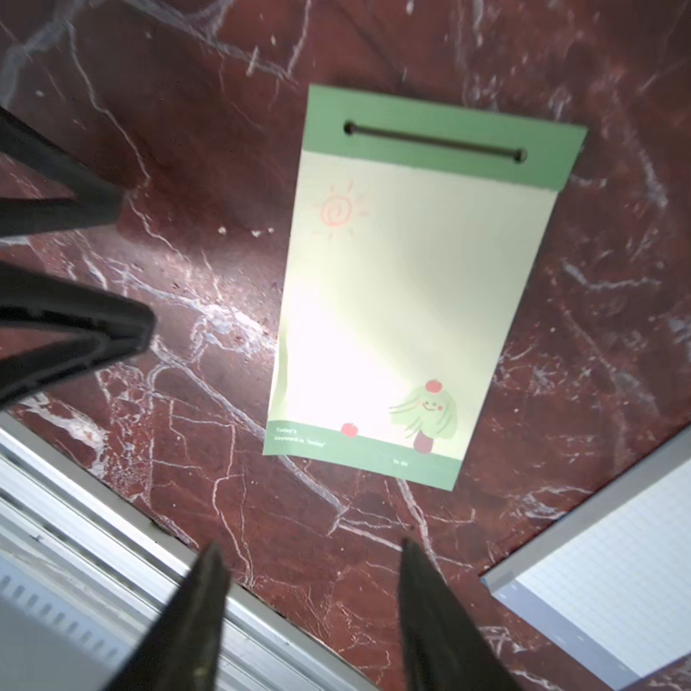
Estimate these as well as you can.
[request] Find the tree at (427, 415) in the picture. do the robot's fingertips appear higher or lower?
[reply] Lower.
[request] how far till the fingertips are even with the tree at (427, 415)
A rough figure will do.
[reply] Approximately 8 centimetres.
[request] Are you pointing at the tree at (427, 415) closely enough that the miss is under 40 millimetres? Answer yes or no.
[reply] No.
